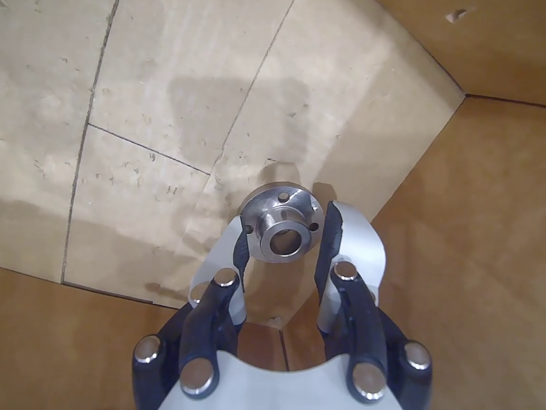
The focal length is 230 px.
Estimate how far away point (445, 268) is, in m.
0.106
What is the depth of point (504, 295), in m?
0.082
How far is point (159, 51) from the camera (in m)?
0.094
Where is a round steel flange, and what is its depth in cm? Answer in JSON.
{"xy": [283, 217], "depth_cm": 12.2}
